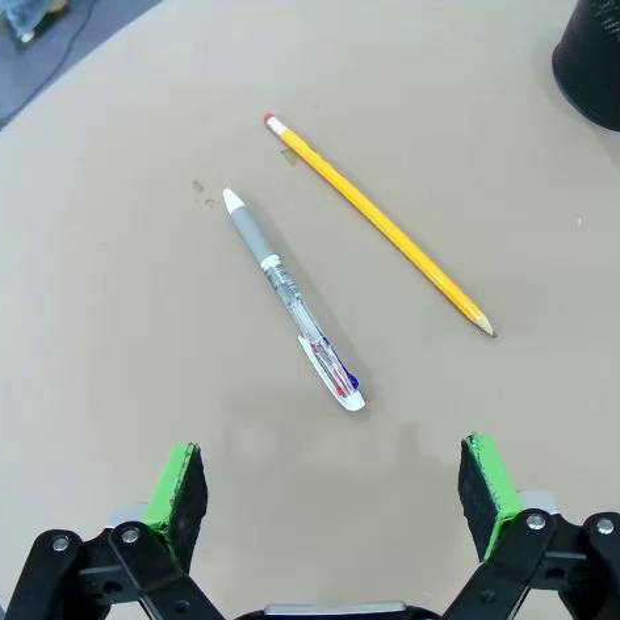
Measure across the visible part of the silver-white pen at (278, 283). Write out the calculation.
Real size ≈ 13.9 cm
Endpoints: (223, 196), (358, 408)
Size in the image = √((358 - 223)² + (408 - 196)²) = 251 px
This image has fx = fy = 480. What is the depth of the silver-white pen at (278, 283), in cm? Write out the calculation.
Depth = focal length · real size / size in the image = 480 · 13.9 / 251 = 26.6 cm
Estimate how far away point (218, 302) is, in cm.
26.0
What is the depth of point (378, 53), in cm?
26.5
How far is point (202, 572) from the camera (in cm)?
24.4
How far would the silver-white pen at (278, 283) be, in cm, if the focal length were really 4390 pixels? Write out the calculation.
Depth = focal length · real size / size in the image = 4390 · 13.9 / 251 = 243.1 cm
